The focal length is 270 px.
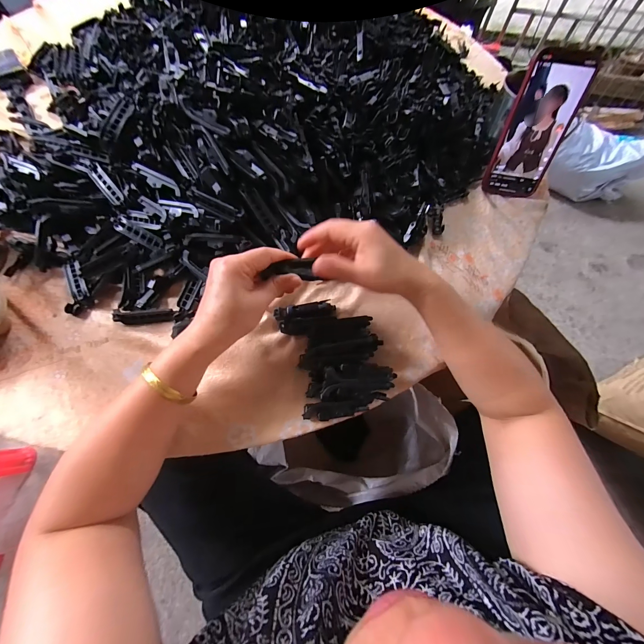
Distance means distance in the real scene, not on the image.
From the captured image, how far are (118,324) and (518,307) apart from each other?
0.654 metres

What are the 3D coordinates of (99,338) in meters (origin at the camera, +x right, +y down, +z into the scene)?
(-0.270, 0.020, 0.331)

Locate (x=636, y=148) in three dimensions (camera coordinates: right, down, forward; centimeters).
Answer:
(108.1, -59.7, 94.1)

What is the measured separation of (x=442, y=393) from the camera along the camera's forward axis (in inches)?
19.93

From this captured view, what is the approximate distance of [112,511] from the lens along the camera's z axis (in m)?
0.239

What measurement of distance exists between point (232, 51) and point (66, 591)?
551mm

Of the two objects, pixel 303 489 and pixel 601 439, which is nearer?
pixel 303 489

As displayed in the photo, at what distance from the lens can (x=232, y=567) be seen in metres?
0.410

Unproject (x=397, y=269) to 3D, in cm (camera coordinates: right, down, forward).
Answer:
(7.1, -5.0, 25.8)

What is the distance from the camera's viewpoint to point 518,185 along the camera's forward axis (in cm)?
39.7

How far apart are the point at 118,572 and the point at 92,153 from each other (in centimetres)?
47.6

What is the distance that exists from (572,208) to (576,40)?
708 mm

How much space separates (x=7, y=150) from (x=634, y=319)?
171.9 cm

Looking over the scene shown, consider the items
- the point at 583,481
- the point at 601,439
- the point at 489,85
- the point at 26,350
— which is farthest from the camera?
the point at 601,439

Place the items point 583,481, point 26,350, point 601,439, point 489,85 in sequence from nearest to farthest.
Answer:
point 583,481, point 26,350, point 489,85, point 601,439

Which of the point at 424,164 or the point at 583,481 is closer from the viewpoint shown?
the point at 583,481

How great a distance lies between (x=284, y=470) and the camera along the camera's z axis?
529 mm

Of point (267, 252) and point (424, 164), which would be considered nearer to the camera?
point (267, 252)

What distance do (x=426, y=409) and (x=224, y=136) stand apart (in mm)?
549

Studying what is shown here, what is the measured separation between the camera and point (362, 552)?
28.9 centimetres

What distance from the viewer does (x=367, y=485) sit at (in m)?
0.526

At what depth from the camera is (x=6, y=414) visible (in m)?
0.302

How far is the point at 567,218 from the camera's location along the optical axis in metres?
1.185
